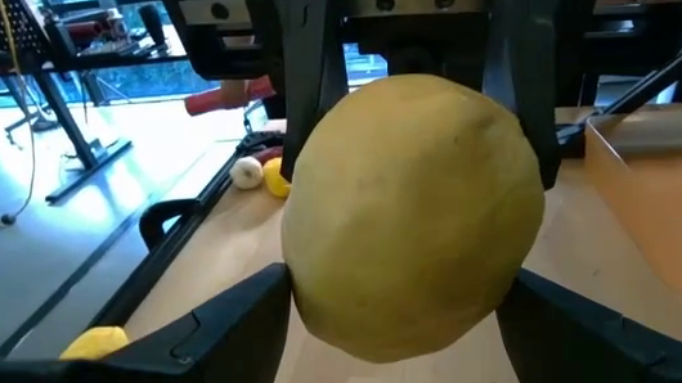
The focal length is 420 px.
What width must the gripper clear to close on the brighter yellow fruit at column 412, row 220? -> 5.1 centimetres.
From this vantage point, how far off is the brighter yellow fruit at column 412, row 220? -> 7.7 centimetres.
